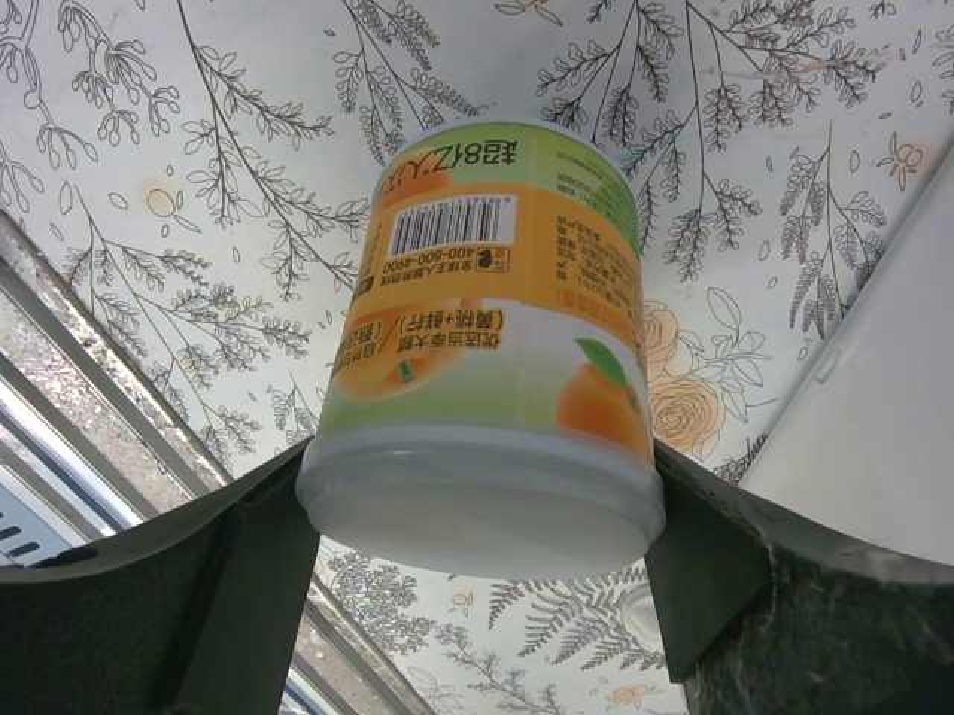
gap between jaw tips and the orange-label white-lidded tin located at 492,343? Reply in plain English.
Something like 5.2 centimeters.
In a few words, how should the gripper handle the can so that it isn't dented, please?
Grip its sides firmly but gently
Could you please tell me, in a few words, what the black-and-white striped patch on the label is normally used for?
Scanning to identify the product
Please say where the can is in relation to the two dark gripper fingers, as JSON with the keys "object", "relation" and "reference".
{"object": "can", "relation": "between", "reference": "two dark gripper fingers"}
